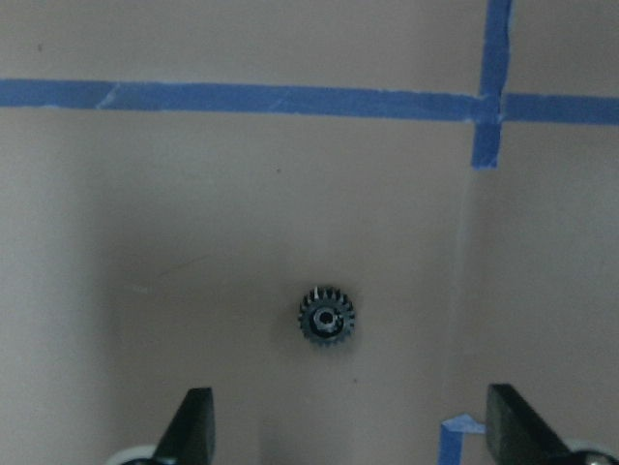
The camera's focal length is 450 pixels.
distance camera to the small black bearing gear (mm) = 171
Up or down in image to aim the jaws at the small black bearing gear = up
gripper lateral delta to the small black bearing gear (mm; positive means right) = -7
